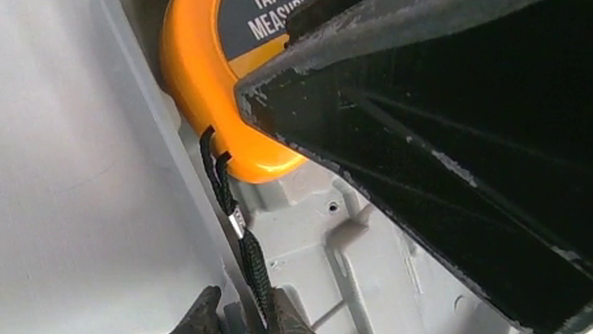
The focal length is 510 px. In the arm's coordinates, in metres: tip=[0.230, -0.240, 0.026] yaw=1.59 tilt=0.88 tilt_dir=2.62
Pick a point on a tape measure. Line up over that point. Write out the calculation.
Tape measure: at (234, 0)
Spot straight below the gripper: (214, 288)
Offset right in the image ≈ -0.010 m, after correcting for the viewing angle (in raw pixels, the point is right of the landing spot)
Offset up in the image ≈ 0.078 m
Image right, in the arm's axes = (cos(yaw), sin(yaw)) = (cos(1.59), sin(1.59)) = (-0.019, 1.000)
Image up, in the arm's axes = (-sin(yaw), cos(yaw)) = (-1.000, -0.019)
Move = offset right · image right + offset up · image up = -0.010 · (-0.019, 1.000) + 0.078 · (-1.000, -0.019) = (-0.078, -0.011) m
Goal = tip + move = (0.230, -0.240) + (-0.078, -0.011) = (0.152, -0.251) m
Length of the move = √((-0.078)² + (-0.011)²) = 0.079 m
Lined up before moving (within 0.02 m)? 0.079 ≥ 0.02, so no
